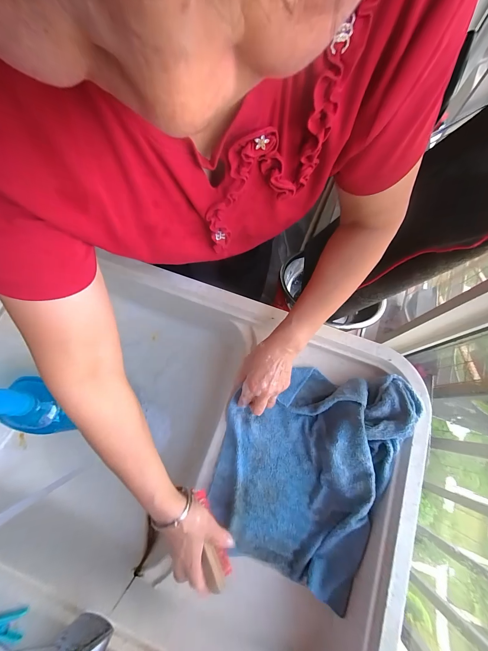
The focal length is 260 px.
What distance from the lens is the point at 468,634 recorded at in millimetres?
471

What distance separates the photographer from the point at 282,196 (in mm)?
281

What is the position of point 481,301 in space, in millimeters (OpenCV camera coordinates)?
(428, -44, 465)

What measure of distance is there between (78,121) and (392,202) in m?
0.309

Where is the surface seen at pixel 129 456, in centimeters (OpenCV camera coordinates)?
(-13.5, 15.4, 30.5)

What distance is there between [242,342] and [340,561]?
418mm

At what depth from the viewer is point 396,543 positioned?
1.210ft

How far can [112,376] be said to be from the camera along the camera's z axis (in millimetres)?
300

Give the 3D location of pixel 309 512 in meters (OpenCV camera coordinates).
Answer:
(0.110, 0.314, 0.433)

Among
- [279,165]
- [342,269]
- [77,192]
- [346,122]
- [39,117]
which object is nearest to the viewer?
[39,117]

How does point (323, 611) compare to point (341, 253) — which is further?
point (323, 611)

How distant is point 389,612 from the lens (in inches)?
13.55

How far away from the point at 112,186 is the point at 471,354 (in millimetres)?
871

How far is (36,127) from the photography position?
0.153m

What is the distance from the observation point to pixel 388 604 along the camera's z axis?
348 mm

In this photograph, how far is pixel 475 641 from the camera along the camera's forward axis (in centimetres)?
45.5

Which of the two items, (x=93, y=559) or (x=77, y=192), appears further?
(x=93, y=559)

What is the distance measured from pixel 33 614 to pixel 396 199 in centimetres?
69.7

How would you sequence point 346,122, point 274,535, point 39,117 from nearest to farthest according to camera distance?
1. point 39,117
2. point 346,122
3. point 274,535

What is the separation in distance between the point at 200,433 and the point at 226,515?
0.177 meters

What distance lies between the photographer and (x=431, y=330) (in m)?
0.574

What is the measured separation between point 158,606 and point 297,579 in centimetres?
21.8

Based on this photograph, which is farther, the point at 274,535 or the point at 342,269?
the point at 274,535
